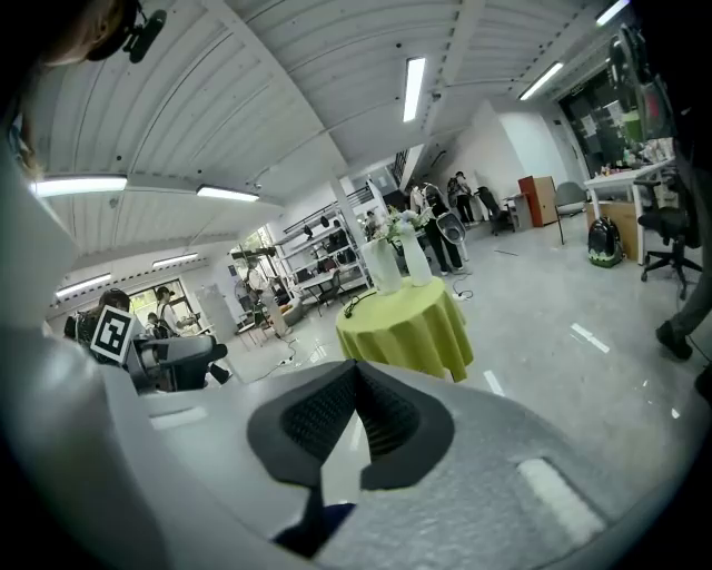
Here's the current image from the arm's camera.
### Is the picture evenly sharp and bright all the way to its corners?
No, the corners fade to black and the wide-angle view looks bent and a bit soft.

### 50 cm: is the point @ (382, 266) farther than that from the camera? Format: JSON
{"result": true}

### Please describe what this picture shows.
A wide-angle view from above a dark gripper shows a large white-ceilinged workspace with a round table under a yellow-green cloth, shelves, desks and several people in the background.

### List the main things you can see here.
Gripper, cloth-covered table, white vases with flowers, shelves, office chair, backpack, desk, people, ceiling lights

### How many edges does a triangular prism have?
Nine edges

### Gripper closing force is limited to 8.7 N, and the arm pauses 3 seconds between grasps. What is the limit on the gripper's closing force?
8.7 N

